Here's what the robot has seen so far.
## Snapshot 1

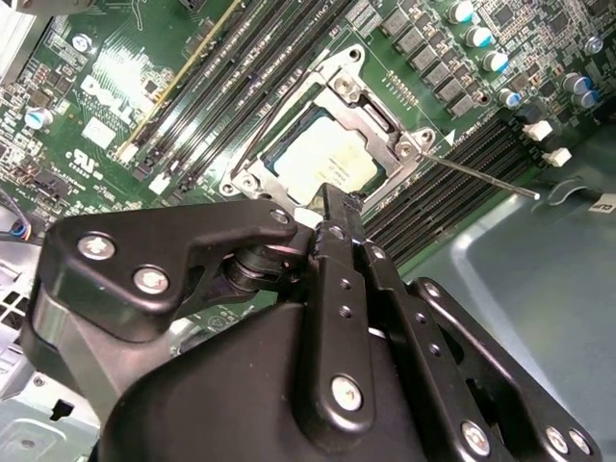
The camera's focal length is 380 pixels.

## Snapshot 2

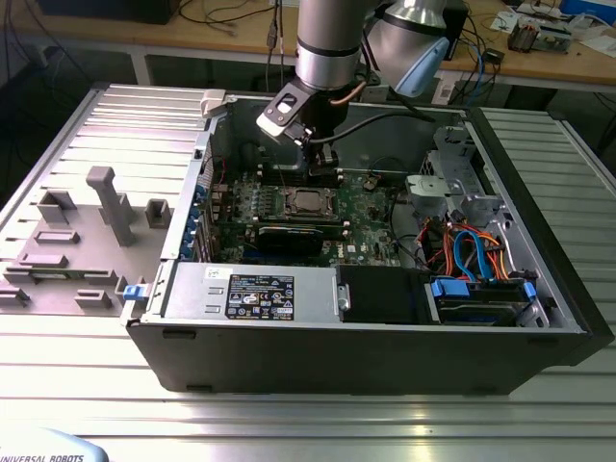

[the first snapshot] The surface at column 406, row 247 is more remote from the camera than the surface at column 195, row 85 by fifty-one millimetres.
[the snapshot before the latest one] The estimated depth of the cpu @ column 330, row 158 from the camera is one hundred ninety-four millimetres.
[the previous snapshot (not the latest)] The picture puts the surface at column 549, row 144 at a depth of one hundred eighty-two millimetres.
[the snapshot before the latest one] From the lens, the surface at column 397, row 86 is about one hundred eighty-four millimetres away.
